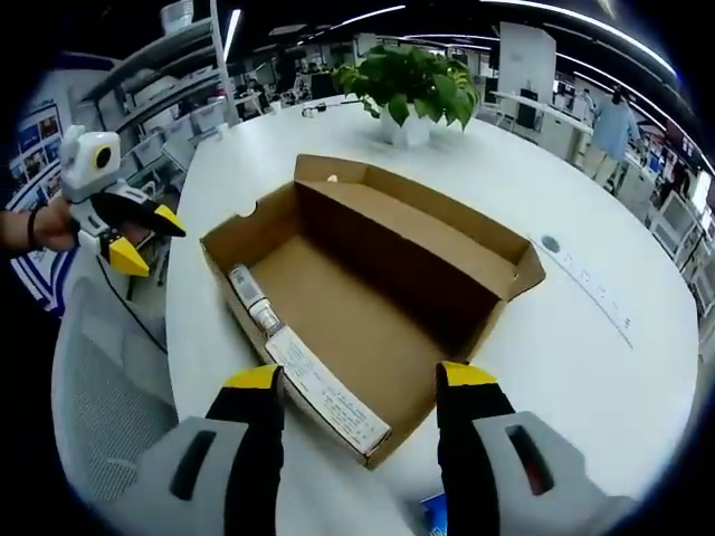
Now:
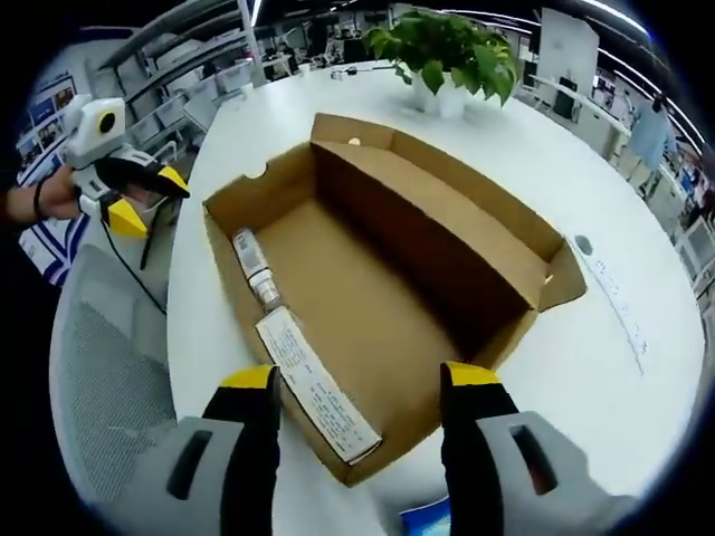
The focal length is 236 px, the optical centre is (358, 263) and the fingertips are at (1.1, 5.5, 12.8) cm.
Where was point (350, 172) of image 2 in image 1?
[332, 207]
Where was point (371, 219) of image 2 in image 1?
[354, 247]
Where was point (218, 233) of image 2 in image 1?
[216, 269]
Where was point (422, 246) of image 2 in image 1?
[402, 264]
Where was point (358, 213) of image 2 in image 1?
[342, 243]
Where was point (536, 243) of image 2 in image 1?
[502, 249]
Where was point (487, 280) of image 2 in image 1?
[460, 284]
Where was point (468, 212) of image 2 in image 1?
[441, 232]
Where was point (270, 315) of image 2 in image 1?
[274, 337]
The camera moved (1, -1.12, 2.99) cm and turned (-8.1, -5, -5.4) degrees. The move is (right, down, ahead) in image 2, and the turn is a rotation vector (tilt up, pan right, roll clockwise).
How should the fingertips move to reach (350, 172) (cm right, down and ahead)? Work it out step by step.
Match in image 1: (332, 207)
Lens distortion: small
Without the rotation = (332, 207) rotated by (8.1, 5, 5.4) degrees = (359, 169)
Parallax in x = 359 − 350 = 9 px, too small to triangulate
Estimated depth ≈ 22.6 cm
Right of the camera ≈ -0.8 cm
Down from the camera ≈ -9.2 cm
From the fingertips = (right, down, depth) − fingertips = (-0.8, -9.2, 22.6) − (1.1, 5.5, 12.8) = (-1.9, -14.7, 9.8) cm
Would closing now pinch that exact spot? no
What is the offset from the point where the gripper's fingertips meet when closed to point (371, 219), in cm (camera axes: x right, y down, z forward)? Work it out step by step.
Match in image 1: (354, 247)
Lens distortion: small
Without the rotation = (354, 247) rotated by (8.1, 5, 5.4) degrees = (378, 214)
Parallax in x = 378 − 371 = 7 px, too small to triangulate
Estimated depth ≈ 24.5 cm
Right of the camera = (x − centre x) × depth / focal length = (371 − 358) × 24.5 / 236 = 1.3 cm
Down from the camera = (y − centre y) × depth / focal length = (219 − 263) × 24.5 / 236 = -4.6 cm
From the fingertips = (right, down, depth) − fingertips = (1.3, -4.6, 24.5) − (1.1, 5.5, 12.8) = (0.2, -10.1, 11.7) cm
Would closing now pinch that exact spot? no
